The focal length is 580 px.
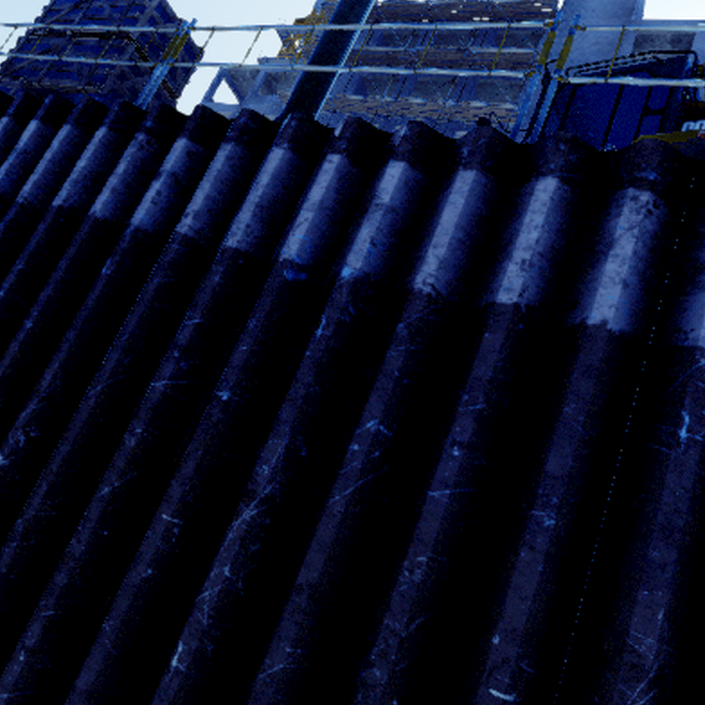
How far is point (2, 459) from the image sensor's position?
4.02 metres

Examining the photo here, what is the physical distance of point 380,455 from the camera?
3.26m

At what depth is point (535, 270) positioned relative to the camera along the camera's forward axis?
132 inches

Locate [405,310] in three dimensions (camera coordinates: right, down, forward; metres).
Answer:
(0.31, -0.26, 3.48)

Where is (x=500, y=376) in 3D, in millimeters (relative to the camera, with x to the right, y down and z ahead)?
(802, 124, 3202)

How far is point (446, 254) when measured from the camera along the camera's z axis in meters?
3.55

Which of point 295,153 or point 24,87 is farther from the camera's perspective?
point 24,87

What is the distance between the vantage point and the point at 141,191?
15.9 feet

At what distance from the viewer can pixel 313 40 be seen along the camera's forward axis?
189ft

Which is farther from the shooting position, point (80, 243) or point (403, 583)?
point (80, 243)

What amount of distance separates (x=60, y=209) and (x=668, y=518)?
4999 mm

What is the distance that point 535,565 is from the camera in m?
2.78

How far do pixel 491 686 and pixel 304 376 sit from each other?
183cm

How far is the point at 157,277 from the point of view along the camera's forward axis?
13.8 feet

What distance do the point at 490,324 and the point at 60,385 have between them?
122 inches

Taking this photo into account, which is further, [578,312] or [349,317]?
[349,317]

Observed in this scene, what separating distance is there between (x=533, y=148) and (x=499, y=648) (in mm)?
2921

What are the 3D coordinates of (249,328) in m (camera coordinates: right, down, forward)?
(-0.70, -0.17, 3.78)

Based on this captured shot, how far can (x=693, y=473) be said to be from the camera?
2725 mm

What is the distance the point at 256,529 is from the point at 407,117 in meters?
36.0

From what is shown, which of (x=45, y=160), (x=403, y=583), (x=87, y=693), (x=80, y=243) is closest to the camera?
(x=403, y=583)

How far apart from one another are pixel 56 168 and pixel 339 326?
3545mm

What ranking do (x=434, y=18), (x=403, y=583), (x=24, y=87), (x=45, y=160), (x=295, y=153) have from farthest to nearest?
(x=434, y=18), (x=24, y=87), (x=45, y=160), (x=295, y=153), (x=403, y=583)
